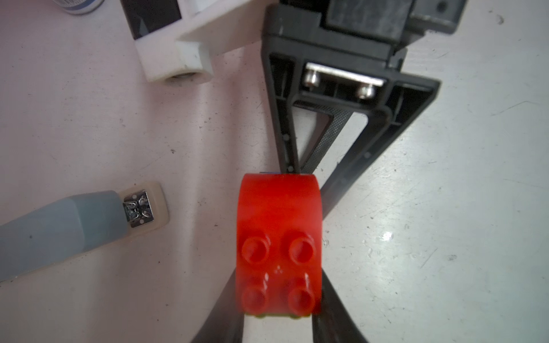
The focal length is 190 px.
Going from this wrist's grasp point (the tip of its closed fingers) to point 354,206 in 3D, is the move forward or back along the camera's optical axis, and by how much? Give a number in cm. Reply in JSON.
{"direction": "forward", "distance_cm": 6.7}

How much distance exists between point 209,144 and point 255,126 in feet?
0.15

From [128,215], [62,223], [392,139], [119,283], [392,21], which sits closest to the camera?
[392,21]

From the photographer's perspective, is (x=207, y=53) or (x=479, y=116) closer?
(x=207, y=53)

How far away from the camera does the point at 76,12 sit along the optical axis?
18.5 cm

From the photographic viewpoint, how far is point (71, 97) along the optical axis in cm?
18.7

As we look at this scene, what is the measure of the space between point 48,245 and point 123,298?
91 millimetres

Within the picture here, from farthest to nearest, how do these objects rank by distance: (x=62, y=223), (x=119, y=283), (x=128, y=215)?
(x=119, y=283)
(x=128, y=215)
(x=62, y=223)

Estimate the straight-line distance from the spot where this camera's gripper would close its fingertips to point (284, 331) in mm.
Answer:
104

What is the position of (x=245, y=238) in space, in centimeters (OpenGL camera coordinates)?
(-1.1, -2.3, -6.8)

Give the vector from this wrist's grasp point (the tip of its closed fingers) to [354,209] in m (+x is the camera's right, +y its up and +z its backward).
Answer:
(0.067, 0.018, -0.067)

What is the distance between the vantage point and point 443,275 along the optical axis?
15.5 centimetres

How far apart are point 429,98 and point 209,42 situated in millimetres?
93

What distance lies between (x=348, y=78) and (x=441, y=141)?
143 millimetres

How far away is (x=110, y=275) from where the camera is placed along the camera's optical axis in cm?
17.8

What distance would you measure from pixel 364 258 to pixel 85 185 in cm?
26.2

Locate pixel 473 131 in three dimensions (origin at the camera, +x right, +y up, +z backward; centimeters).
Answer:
(16.3, 2.9, -15.7)

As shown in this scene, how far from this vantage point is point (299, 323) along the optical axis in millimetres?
162

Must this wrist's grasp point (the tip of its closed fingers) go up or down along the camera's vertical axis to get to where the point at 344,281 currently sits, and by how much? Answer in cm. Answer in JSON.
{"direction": "down", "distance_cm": 3.8}

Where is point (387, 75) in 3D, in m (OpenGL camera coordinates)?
(0.040, 0.031, -0.068)

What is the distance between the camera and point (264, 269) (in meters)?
0.07

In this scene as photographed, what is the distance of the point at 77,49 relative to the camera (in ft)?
0.62

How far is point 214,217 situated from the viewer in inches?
6.74

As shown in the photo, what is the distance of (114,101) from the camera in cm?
18.3

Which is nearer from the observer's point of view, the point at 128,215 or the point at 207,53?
the point at 207,53

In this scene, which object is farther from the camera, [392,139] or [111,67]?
[111,67]

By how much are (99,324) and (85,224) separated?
0.13m
